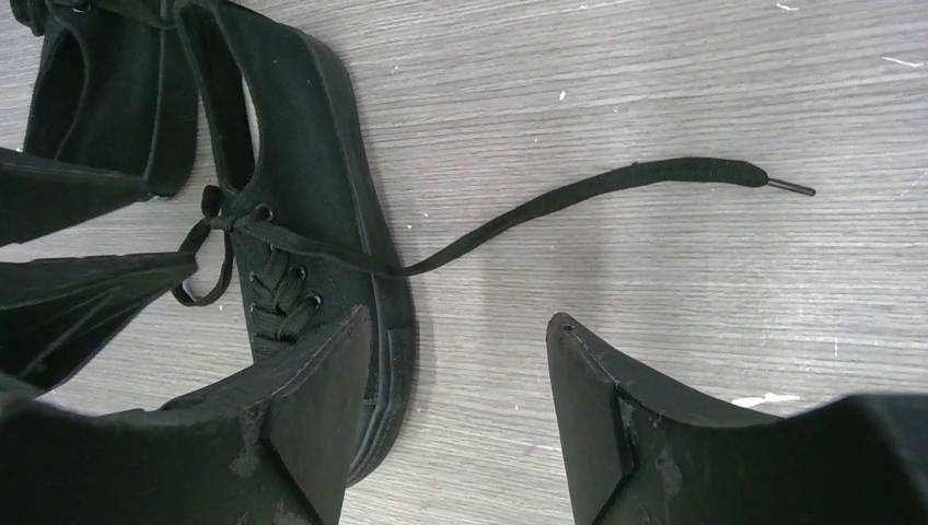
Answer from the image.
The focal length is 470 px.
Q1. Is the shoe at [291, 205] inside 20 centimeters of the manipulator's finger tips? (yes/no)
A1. Yes

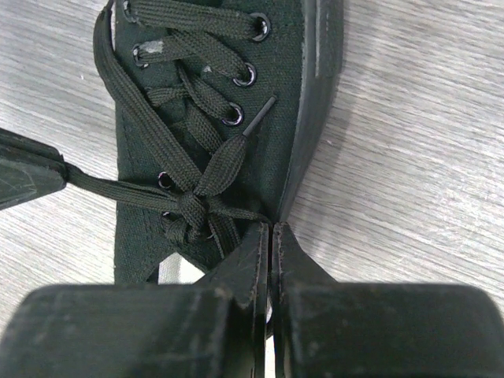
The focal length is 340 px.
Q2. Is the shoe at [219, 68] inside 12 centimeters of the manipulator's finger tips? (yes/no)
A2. Yes

